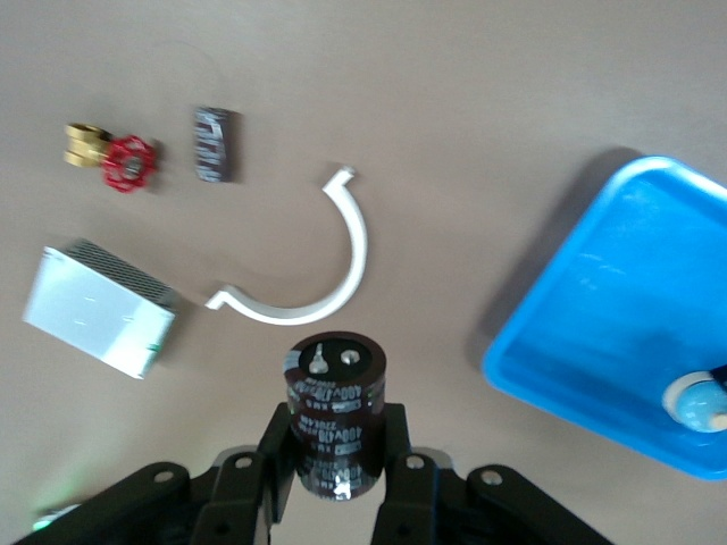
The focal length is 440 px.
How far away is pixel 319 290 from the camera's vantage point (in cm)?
45.6

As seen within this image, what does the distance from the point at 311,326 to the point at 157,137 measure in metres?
0.24

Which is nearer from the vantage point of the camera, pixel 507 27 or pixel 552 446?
pixel 507 27

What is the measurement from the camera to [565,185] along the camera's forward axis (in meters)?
0.40

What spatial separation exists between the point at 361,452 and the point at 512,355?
0.38m

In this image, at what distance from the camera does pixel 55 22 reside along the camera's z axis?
370mm

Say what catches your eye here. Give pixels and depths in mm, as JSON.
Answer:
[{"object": "electrolytic capacitor", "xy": [333, 412], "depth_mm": 121}, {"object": "red-handled valve", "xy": [114, 160], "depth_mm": 370}, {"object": "small dark block", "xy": [212, 144], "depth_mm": 378}, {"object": "grey metal box", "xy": [100, 308], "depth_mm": 436}]

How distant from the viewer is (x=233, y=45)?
37.0cm

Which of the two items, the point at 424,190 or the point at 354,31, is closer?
the point at 354,31

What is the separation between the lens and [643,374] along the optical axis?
47.5 cm

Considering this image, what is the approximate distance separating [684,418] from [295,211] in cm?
45.6

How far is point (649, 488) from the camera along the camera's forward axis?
1.771 feet

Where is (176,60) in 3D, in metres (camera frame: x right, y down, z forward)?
(-0.165, -0.187, 0.377)

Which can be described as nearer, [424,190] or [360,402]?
[360,402]

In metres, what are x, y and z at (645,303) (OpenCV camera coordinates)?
(0.282, 0.027, 0.441)

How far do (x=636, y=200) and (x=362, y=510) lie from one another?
49.3 centimetres

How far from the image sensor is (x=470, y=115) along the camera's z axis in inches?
15.01

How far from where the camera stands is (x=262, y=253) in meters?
0.44
